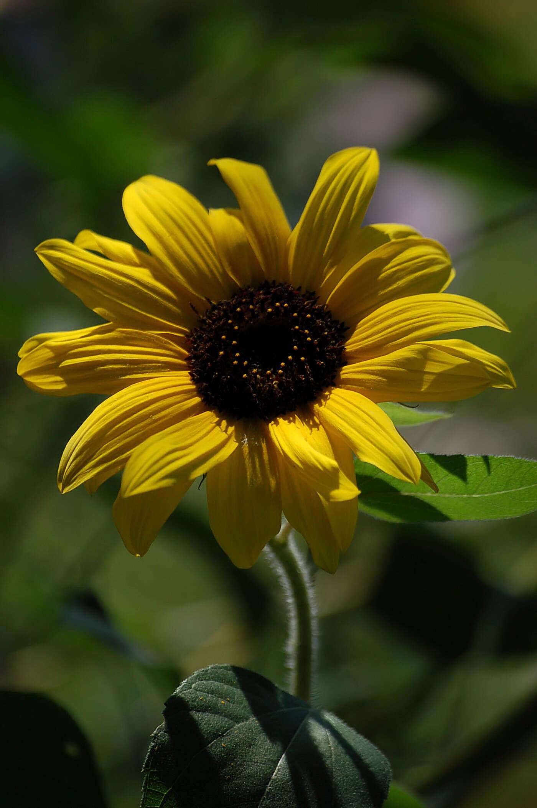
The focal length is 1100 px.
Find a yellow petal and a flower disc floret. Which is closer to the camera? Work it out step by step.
Yellow petal: at (429, 373), depth ~ 21.4 cm
Flower disc floret: at (265, 351), depth ~ 25.3 cm
Comparison: 21.4 < 25.3
Closer to the camera: yellow petal
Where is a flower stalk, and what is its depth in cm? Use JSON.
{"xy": [296, 611], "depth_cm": 23.2}
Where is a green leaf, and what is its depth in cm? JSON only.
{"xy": [412, 414], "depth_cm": 22.6}
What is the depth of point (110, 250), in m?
0.237
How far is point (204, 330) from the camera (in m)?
0.246
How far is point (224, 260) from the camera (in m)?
0.245
